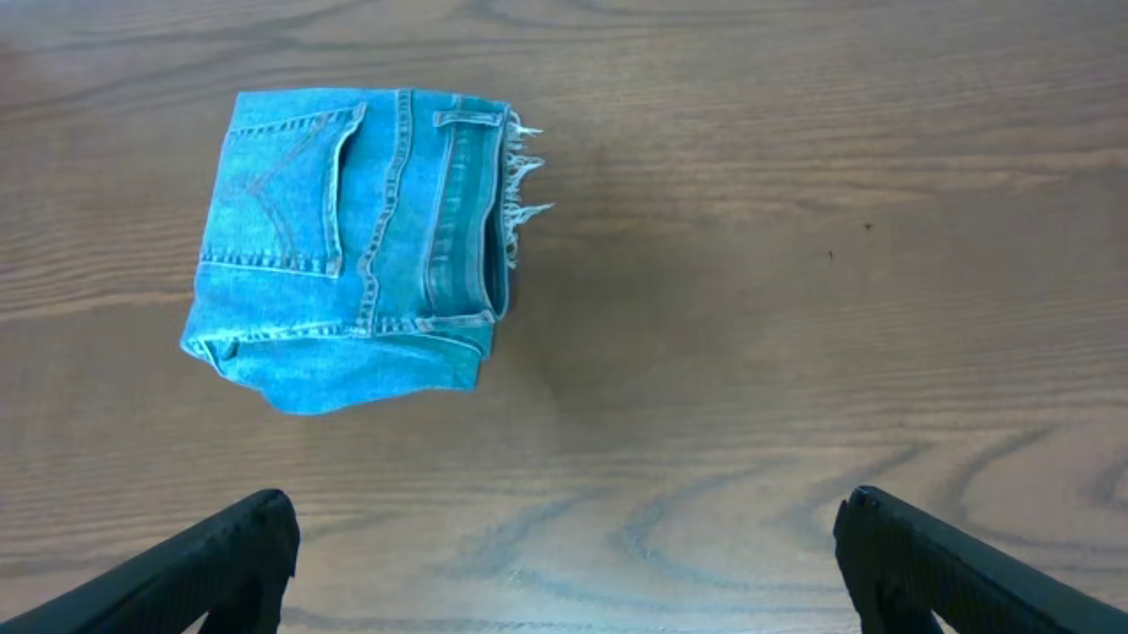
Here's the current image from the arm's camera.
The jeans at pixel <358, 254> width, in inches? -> 9.0 in.
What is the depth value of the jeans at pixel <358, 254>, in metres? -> 0.393 m.
